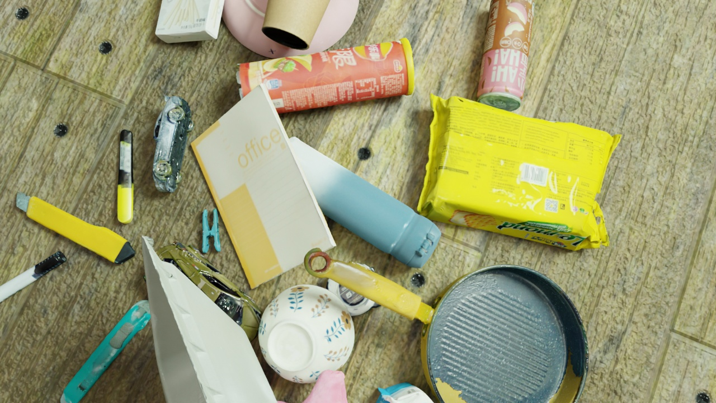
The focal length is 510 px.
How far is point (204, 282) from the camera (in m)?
0.595
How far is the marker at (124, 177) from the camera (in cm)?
65.2
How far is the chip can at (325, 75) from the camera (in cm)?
64.9
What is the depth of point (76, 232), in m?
0.632
